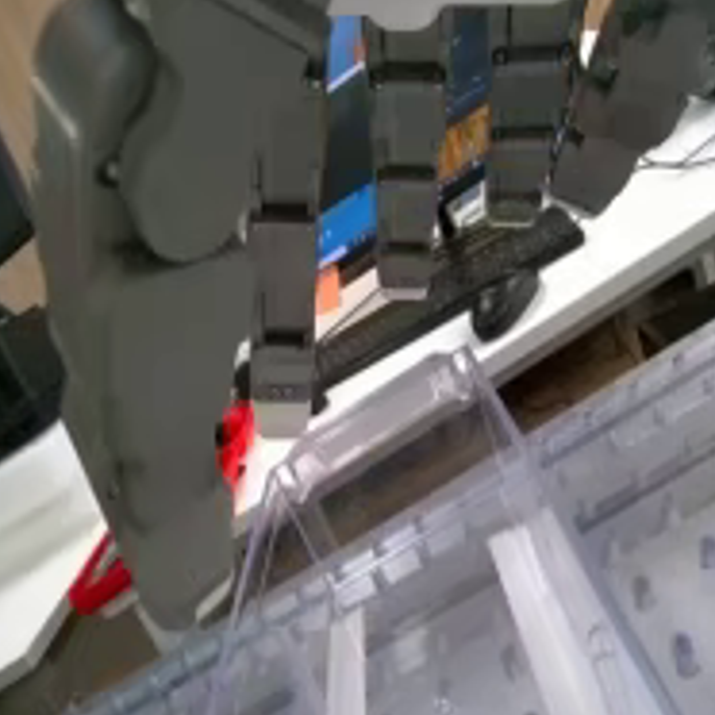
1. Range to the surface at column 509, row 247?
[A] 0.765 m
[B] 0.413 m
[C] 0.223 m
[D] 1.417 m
[A] 0.765 m
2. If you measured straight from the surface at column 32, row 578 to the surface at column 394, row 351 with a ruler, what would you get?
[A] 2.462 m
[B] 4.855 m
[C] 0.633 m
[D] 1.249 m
[C] 0.633 m
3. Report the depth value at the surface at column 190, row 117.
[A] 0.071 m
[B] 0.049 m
[A] 0.071 m
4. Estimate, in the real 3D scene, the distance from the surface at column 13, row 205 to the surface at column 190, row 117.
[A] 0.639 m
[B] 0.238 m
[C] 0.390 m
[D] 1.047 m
[D] 1.047 m
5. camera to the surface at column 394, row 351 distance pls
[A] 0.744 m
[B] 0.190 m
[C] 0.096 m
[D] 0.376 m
[A] 0.744 m
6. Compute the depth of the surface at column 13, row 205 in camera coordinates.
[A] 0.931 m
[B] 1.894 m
[A] 0.931 m
